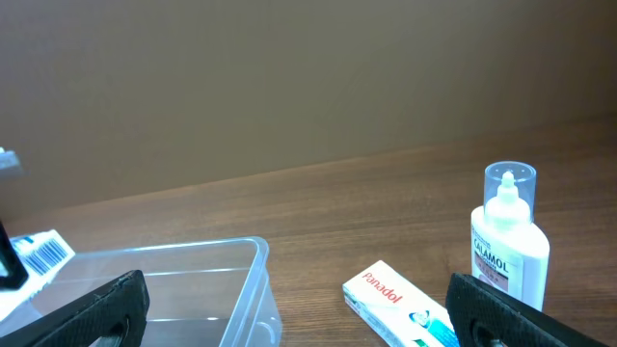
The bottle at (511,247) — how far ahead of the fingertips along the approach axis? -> 101 millimeters
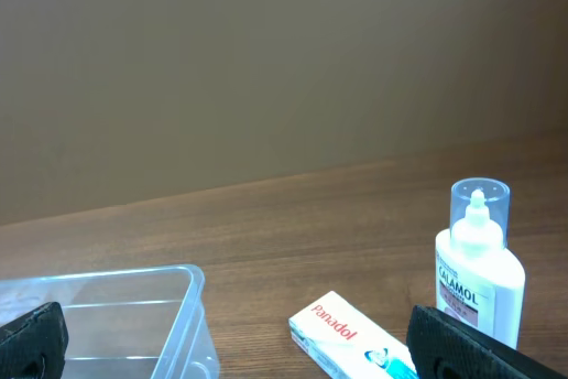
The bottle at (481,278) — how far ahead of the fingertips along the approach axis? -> 100 millimeters
